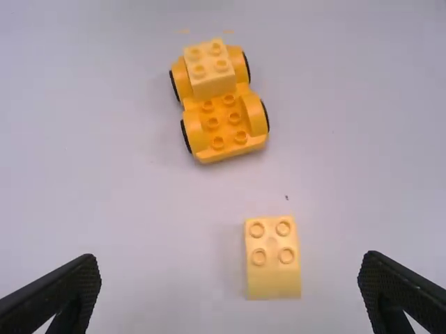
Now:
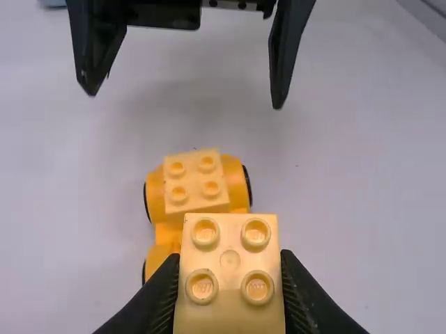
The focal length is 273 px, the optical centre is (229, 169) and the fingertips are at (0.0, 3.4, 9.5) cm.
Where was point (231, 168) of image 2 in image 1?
[234, 54]
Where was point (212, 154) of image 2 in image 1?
[219, 41]
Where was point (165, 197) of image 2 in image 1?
[189, 75]
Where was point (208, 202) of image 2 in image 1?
[220, 74]
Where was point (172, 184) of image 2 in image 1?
[193, 64]
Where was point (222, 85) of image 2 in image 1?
out of view
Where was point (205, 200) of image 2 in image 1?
[218, 73]
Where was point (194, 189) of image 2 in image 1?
[209, 66]
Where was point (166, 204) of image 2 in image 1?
[191, 79]
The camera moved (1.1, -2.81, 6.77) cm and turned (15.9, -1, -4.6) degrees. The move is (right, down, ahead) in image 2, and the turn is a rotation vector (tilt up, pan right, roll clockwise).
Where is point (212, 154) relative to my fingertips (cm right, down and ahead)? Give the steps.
Match in image 1: (219, 41)
Lens distortion: small
Corrected for the turn = (219, 41) rotated by (-15.9, 1, 4.6) degrees = (231, 124)
Shift in y = 124 − 154 = -30 px
Pixels from centre = 124 − 169 = -45 px
Depth = (focal length × move down − pixels from centre × move ahead) ÷ shift = (273 × (-2.81) − (-45) × 6.77) ÷ (-30) = (-767.13 − (-304.65)) ÷ (-30) = -462.48 ÷ (-30) = 15.4 cm
Right of the camera = (x − centre x) × depth ÷ focal length = (212 − 229) × 15.4 ÷ 273 = -1.0 cm
Down from the camera = (y − centre y) × depth ÷ focal length = (154 − 169) × 15.4 ÷ 273 = -0.8 cm
From the fingertips = (right, down, depth) − fingertips = (-1.0, -0.8, 15.4) − (0.0, 3.4, 9.5) = (-1.0, -4.2, 5.9) cm
If I closed now, would that point be between the fingertips? no
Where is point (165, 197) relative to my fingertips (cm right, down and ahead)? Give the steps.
Match in image 1: (189, 75)
Lens distortion: small
Corrected for the turn = (189, 75) rotated by (-15.9, 1, 4.6) degrees = (200, 152)
Shift in y = 152 − 197 = -45 px
Pixels from centre = 152 − 169 = -17 px
Depth = (focal length × move down − pixels from centre × move ahead) ÷ shift = (273 × (-2.81) − (-17) × 6.77) ÷ (-45) = (-767.13 − (-115.09)) ÷ (-45) = -652.04 ÷ (-45) = 14.5 cm
Right of the camera = (x − centre x) × depth ÷ focal length = (165 − 229) × 14.5 ÷ 273 = -3.4 cm
Down from the camera = (y − centre y) × depth ÷ focal length = (197 − 169) × 14.5 ÷ 273 = 1.5 cm
From the fingertips = (right, down, depth) − fingertips = (-3.4, 1.5, 14.5) − (0.0, 3.4, 9.5) = (-3.4, -1.9, 5.0) cm
If I closed now, would that point be between the fingertips? no
